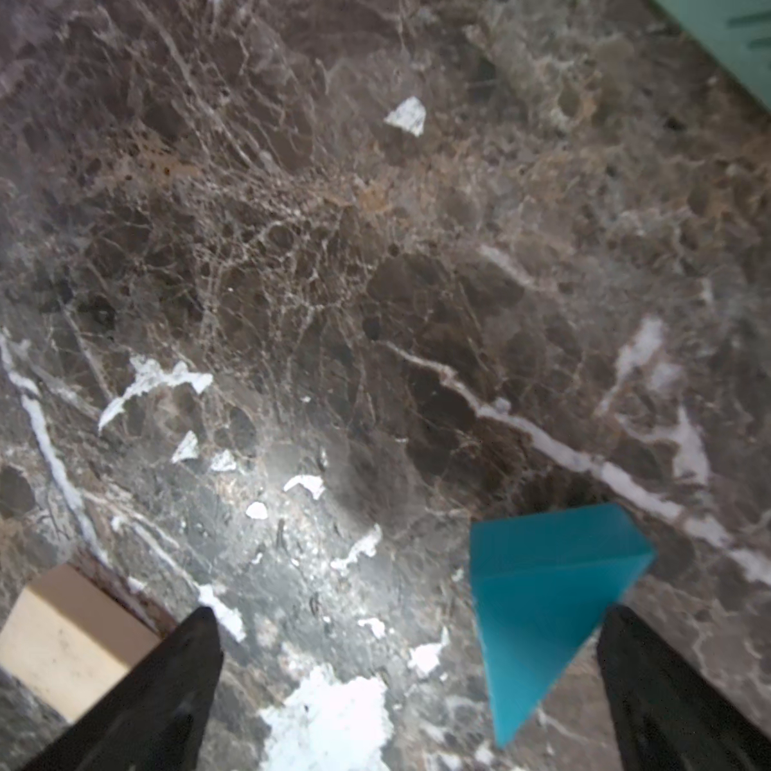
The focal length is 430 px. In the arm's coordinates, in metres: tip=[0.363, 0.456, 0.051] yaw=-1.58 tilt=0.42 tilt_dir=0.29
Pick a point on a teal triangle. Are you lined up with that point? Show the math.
Teal triangle: at (555, 566)
Going straight down, the gripper lands at: (425, 558)
Offset right in the picture ~ 0.032 m
Offset up in the picture ~ 0.014 m
Picture right, in the arm's axes = (cos(yaw), sin(yaw)) = (cos(-1.58), sin(-1.58)) = (-0.009, -1.000)
Picture up, in the arm's axes = (-sin(yaw), cos(yaw)) = (1.000, -0.009)
Move = offset right * picture right + offset up * picture up = 0.032 * (-0.009, -1.000) + 0.014 * (1.000, -0.009) = (0.014, -0.032) m
Goal = tip + move = (0.363, 0.456) + (0.014, -0.032) = (0.377, 0.424) m
Distance to move = sqrt(0.014**2 + (-0.032)**2) = 0.035 m
Lined up (within 0.02 m)? 0.035 >= 0.02, so no
